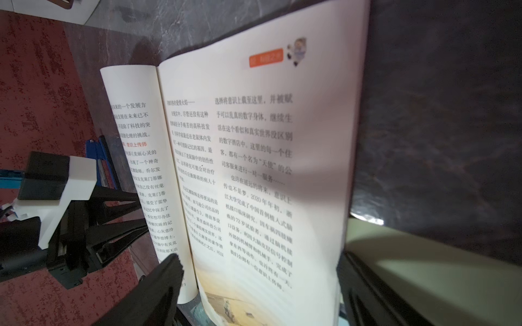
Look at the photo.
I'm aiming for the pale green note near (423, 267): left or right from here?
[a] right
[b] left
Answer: a
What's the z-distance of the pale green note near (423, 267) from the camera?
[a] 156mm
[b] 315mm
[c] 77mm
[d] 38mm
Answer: c
